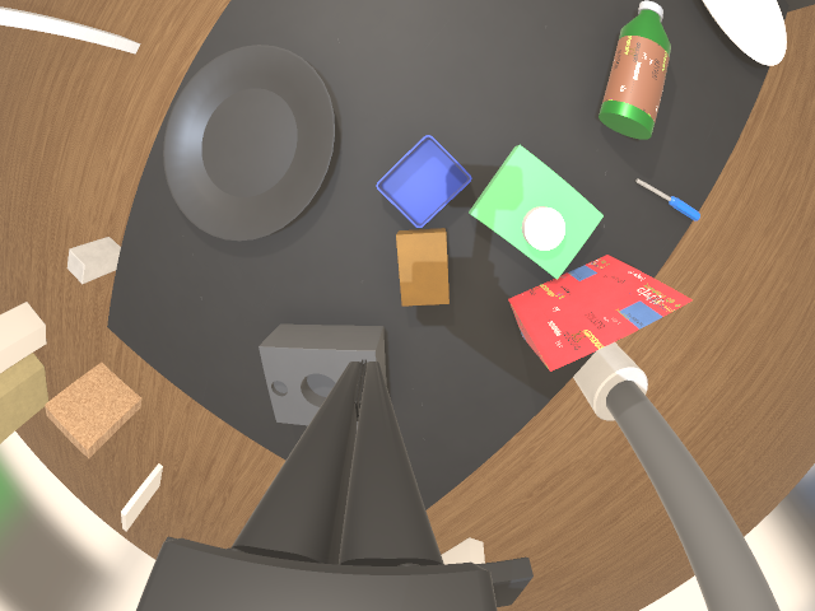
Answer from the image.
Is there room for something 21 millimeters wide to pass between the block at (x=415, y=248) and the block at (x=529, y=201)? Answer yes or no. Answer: Yes
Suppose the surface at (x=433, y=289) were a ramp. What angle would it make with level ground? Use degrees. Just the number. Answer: 0
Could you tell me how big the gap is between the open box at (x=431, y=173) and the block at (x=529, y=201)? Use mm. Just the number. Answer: 19
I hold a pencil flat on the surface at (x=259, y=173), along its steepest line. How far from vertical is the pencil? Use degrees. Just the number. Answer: 90
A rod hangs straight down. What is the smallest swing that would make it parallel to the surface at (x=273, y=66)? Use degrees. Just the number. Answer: 63
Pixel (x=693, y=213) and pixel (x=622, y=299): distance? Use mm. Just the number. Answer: 206
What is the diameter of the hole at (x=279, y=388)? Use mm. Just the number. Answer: 22
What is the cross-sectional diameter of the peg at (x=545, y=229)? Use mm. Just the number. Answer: 45
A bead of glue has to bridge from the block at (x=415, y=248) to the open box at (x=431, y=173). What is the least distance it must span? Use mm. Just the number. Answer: 5
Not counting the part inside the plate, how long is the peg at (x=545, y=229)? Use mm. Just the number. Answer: 12
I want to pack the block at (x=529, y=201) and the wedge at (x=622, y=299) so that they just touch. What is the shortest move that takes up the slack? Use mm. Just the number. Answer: 6
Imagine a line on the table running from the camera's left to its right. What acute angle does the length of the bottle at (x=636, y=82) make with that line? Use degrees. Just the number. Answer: 73
